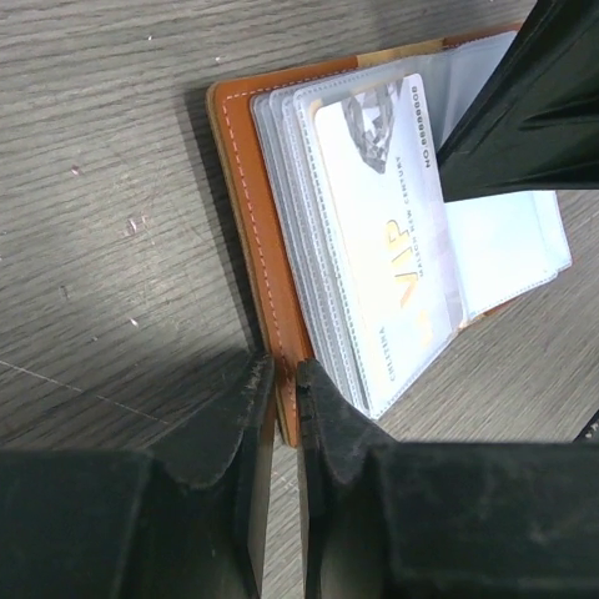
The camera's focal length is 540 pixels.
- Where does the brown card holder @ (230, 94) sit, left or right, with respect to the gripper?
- Left
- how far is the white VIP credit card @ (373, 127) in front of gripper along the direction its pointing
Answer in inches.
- 2 in
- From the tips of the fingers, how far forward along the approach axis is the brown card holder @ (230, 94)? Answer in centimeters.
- 4 cm
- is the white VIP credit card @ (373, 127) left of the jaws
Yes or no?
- No
